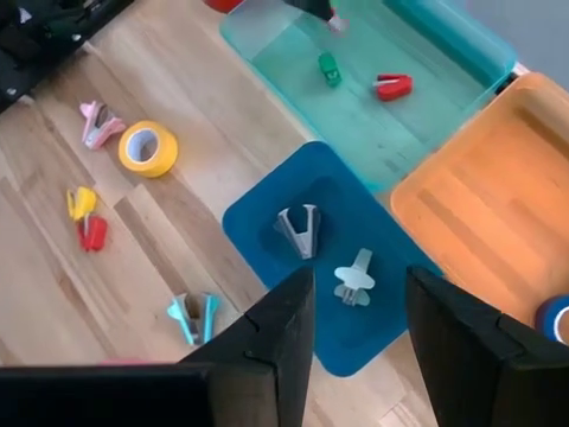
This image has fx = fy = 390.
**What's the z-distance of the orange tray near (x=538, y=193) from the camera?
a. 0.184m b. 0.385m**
b

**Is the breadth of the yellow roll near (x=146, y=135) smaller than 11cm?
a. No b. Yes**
b

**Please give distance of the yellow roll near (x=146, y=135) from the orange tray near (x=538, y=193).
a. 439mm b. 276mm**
a

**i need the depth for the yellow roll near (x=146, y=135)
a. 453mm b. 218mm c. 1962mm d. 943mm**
a

